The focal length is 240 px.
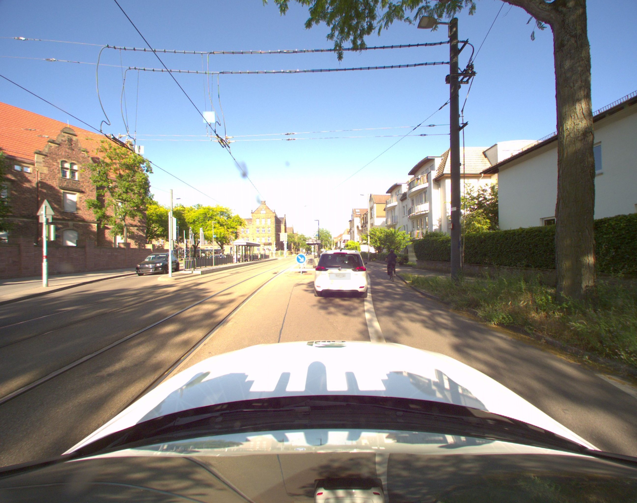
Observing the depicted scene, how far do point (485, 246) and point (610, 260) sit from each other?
462cm

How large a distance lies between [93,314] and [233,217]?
56.3 metres

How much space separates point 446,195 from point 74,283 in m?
28.3

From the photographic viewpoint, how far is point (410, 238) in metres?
27.9

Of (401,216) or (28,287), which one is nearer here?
(28,287)

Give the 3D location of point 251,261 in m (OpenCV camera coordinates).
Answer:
(-10.78, 1.68, 35.90)

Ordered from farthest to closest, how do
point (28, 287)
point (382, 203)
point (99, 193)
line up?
point (382, 203)
point (99, 193)
point (28, 287)

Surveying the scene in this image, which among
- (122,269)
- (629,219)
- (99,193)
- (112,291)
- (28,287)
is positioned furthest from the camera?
(99,193)

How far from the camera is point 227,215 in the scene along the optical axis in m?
57.4

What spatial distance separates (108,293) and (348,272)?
980 centimetres

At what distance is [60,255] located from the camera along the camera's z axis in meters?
17.7

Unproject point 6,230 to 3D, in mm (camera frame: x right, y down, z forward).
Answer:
(-21300, -1274, 16020)

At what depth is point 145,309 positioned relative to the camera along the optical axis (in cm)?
668

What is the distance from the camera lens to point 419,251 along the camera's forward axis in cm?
1829

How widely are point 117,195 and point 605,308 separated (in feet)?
134

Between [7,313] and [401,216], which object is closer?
[7,313]

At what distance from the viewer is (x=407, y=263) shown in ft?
84.3

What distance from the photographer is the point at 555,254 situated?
466 cm

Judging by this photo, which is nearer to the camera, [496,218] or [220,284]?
[220,284]

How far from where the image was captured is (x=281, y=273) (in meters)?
17.5

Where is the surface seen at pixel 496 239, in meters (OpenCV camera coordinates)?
(7.63, -0.46, 10.51)

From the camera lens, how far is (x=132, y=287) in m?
11.4

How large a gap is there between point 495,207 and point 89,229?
47.1 meters
